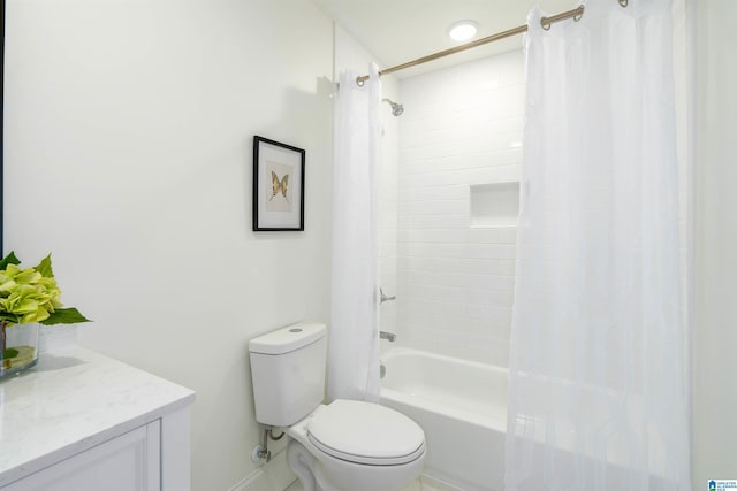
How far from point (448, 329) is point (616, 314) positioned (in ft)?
4.61

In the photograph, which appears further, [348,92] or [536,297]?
[348,92]

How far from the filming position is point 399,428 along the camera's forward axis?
4.75ft

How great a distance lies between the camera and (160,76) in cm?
122

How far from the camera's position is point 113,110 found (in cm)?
110

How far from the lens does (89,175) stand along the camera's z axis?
41.4 inches

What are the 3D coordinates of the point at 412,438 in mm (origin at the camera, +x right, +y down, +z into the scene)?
(177, 774, 1373)

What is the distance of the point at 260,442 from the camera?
64.3 inches

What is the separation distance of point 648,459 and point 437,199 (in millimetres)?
1822

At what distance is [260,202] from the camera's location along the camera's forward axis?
1596 mm

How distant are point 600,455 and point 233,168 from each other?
180 centimetres

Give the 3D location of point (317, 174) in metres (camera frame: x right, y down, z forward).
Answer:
(-0.29, -0.41, 1.97)

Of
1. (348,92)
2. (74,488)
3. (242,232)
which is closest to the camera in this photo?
(74,488)

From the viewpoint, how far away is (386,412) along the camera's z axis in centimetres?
158

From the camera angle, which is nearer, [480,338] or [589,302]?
[589,302]

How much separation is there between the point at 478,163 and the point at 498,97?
1.51 feet

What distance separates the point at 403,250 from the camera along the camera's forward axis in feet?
8.95

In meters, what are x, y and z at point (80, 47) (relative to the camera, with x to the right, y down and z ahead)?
(-0.86, -0.59, 1.03)

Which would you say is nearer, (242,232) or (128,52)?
(128,52)

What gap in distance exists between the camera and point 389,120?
2645 mm

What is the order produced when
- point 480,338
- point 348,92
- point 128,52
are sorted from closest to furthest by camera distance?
1. point 128,52
2. point 348,92
3. point 480,338

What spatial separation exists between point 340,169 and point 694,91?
1471 mm

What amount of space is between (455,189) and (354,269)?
1.08 metres
